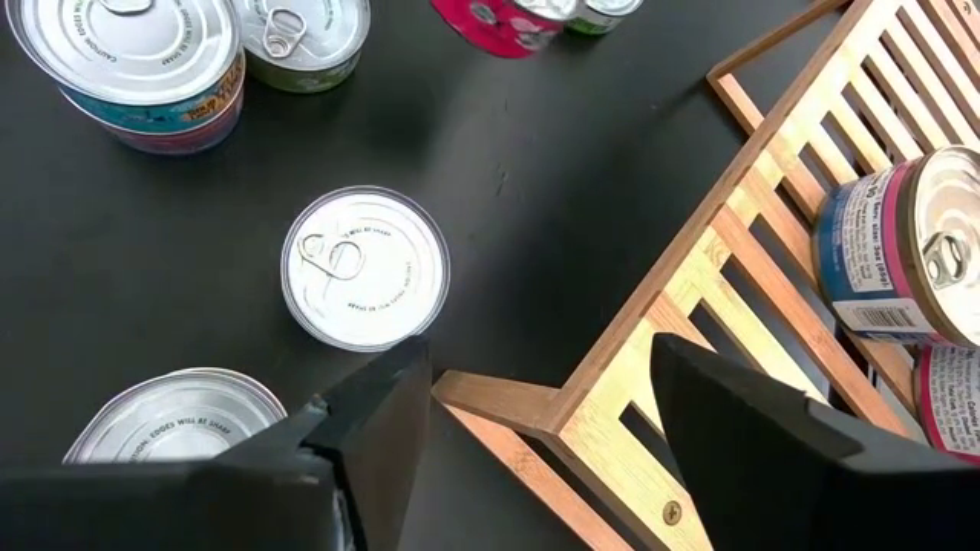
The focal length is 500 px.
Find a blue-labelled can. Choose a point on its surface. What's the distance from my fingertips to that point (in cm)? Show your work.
Where the fingertips would meet: pixel (535, 360), depth ≈ 10.9 cm
Blue-labelled can: pixel (896, 231), depth ≈ 19.6 cm
Forward = object depth − fingertip depth = 19.6 − 10.9 = 8.7 cm
Right of the fingertips ≈ 15.2 cm
Down from the fingertips ≈ -3.6 cm
Total distance = √(forward² + right² + down²) = √(8.7² + 15.2² + (-3.6)²) = 17.9 cm
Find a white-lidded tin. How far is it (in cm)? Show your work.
Pixel: (365, 251)
Edge pixels: (280, 269), (449, 269)
Span in the image = 449 − 280 = 169 px
True span ≈ 8.6 cm
Depth = focal length × true span / span in the image = 500 × 8.6 / 169 = 25.4 cm
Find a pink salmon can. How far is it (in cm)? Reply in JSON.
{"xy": [509, 28], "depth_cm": 23.1}
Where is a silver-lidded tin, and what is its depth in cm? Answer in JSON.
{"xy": [199, 407], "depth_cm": 21.1}
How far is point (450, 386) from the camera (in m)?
0.302
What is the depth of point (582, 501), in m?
0.349
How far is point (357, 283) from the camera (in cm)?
25.7
